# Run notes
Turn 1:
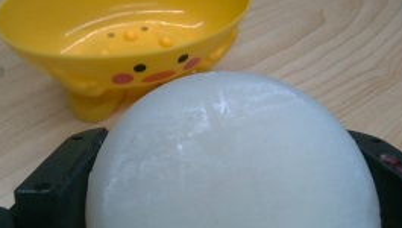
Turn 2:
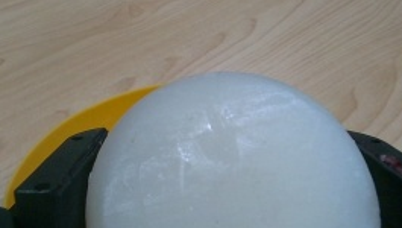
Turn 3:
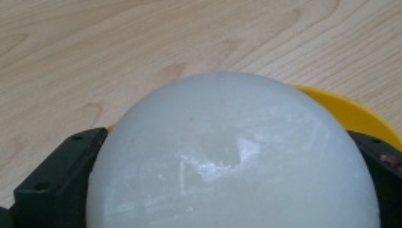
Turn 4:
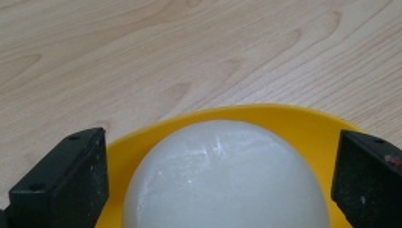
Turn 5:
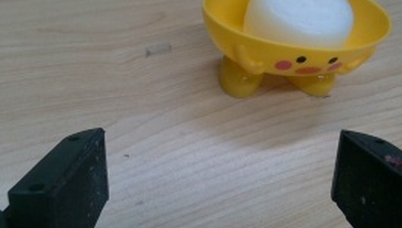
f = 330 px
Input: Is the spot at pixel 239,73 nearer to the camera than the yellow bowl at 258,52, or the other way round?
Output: the yellow bowl at 258,52
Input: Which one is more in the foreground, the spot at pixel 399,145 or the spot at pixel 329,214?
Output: the spot at pixel 329,214
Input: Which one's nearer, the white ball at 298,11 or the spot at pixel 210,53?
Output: the white ball at 298,11
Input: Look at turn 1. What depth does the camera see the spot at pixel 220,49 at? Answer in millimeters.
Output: approx. 174 mm
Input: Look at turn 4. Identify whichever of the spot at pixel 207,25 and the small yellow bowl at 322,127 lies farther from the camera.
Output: the spot at pixel 207,25
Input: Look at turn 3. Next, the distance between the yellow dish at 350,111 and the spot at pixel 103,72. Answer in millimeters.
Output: approx. 125 mm
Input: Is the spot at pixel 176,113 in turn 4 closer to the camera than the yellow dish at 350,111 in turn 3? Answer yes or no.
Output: no
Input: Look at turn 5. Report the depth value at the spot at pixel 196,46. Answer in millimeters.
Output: approx. 260 mm
